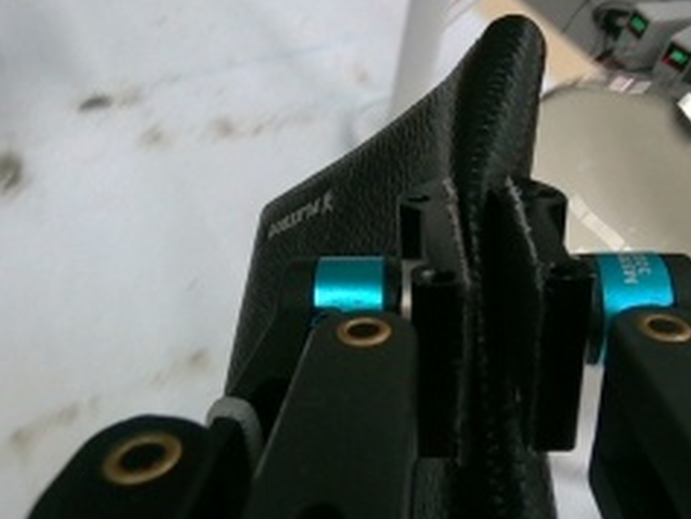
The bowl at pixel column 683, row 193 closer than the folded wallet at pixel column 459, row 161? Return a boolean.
false
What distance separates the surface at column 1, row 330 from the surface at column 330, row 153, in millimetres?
It comes to 181 mm.
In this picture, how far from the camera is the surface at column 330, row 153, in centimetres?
That's 36.3 cm.
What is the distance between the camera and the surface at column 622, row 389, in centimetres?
Depth: 6.9 cm.
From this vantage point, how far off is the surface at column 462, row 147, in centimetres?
The surface at column 462, row 147 sits about 13.1 cm away.
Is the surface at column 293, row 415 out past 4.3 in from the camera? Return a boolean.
false
